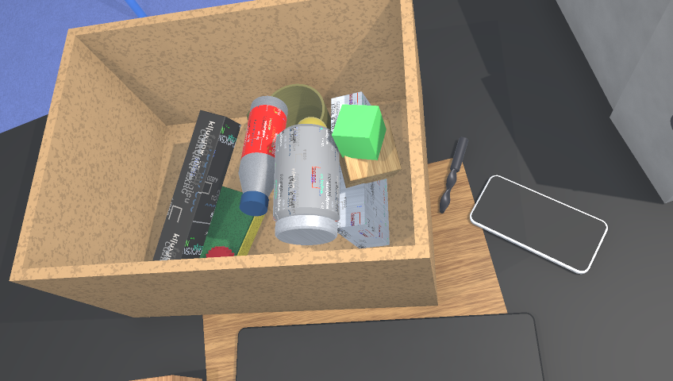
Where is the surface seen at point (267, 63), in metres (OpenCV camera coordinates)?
(-0.086, -0.160, 0.673)

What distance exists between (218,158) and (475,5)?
443mm

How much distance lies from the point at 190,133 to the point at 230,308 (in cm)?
29.0

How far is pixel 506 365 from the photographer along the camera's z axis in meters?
0.588

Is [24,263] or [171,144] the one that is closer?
[24,263]

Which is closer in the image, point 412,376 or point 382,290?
point 382,290

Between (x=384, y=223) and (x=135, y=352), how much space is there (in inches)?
14.38

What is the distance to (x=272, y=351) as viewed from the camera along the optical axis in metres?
0.646

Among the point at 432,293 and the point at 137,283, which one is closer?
the point at 137,283

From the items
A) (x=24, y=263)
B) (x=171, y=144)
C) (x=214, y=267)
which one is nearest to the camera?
(x=214, y=267)

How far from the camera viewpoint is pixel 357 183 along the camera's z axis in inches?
23.64

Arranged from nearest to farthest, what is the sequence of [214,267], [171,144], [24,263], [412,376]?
[214,267] → [24,263] → [412,376] → [171,144]

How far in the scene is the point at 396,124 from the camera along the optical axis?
739 mm

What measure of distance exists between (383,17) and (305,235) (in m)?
0.259

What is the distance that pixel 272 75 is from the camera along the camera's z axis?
0.696 m

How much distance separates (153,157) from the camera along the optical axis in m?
0.774

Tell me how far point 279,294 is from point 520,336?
0.272 meters

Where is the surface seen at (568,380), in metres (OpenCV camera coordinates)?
(0.253, 0.207, 0.582)

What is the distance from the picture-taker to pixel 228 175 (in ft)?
2.502

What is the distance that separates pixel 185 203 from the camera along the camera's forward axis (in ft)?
2.136

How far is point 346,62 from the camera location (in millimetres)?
671

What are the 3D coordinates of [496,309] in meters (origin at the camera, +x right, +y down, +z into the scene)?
(0.187, 0.138, 0.624)

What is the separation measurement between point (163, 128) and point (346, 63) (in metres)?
0.314
